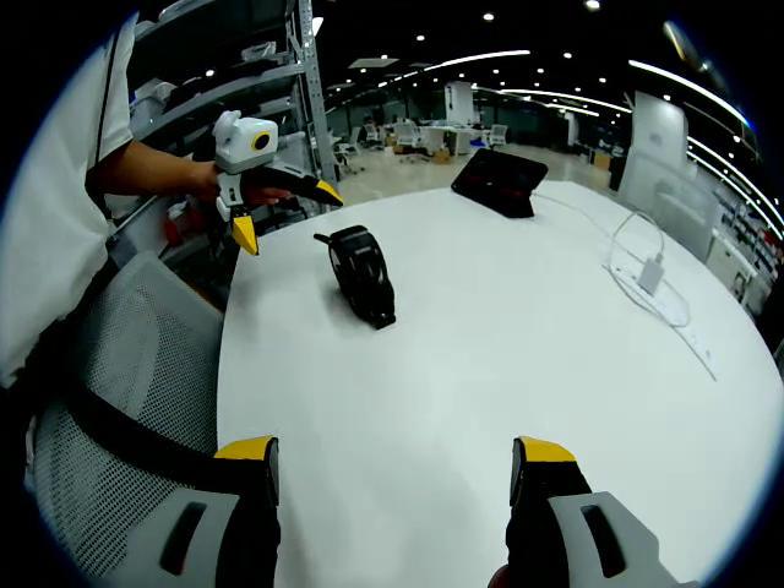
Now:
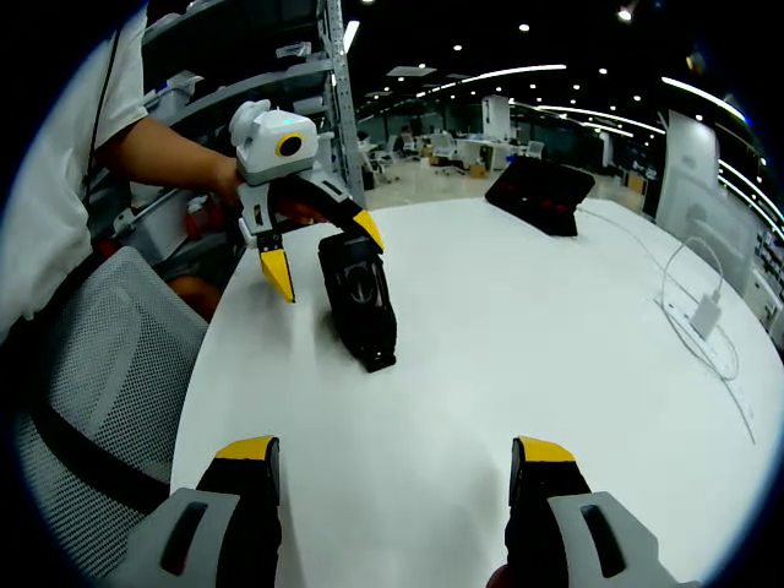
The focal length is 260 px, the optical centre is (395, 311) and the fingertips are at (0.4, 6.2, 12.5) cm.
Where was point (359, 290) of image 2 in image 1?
[369, 268]
